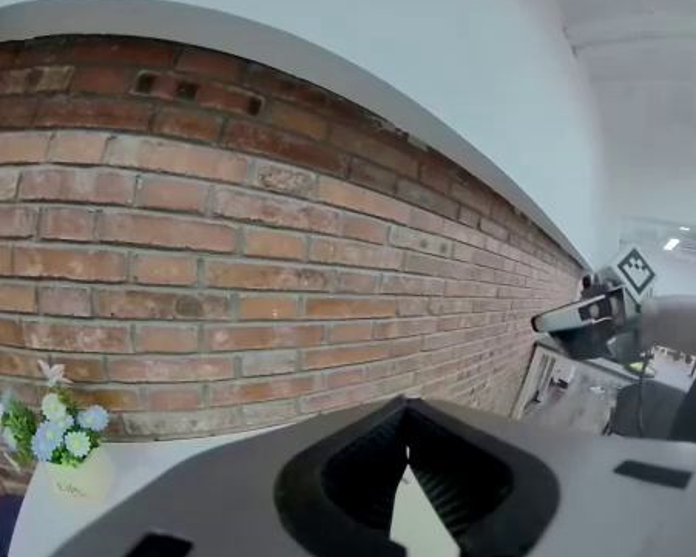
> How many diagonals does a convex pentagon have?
A convex pentagon has five diagonals.
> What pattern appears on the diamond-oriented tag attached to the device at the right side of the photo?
A black-and-white fiducial marker pattern
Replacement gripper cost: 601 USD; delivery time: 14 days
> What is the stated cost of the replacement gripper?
The stated cost of the replacement gripper is 601 USD.
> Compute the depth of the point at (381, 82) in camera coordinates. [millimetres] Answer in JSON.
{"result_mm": 310}
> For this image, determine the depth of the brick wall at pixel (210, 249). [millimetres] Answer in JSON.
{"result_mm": 380}
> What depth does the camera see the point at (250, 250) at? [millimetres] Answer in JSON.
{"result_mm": 412}
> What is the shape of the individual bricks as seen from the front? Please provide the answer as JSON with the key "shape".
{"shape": "rectangular"}
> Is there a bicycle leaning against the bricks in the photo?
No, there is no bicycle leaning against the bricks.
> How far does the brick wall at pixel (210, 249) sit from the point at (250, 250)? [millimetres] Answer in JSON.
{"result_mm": 67}
